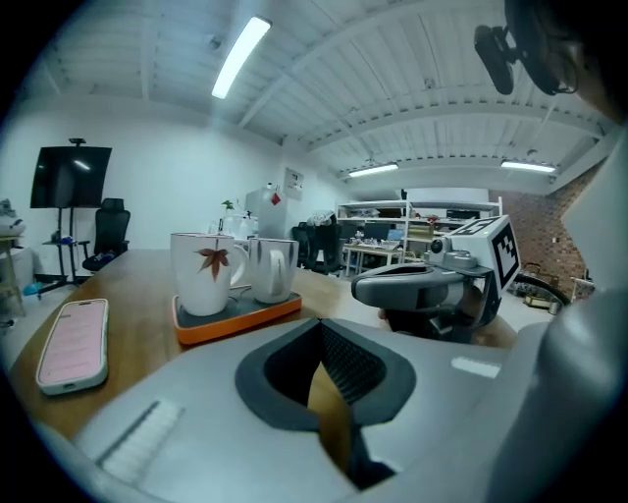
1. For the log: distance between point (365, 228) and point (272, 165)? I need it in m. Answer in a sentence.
From point (365, 228) to point (272, 165) it is 2.54 m.
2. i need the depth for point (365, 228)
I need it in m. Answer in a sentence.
Point (365, 228) lies at roughly 3.47 m from the camera.
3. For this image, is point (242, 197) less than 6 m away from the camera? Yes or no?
yes
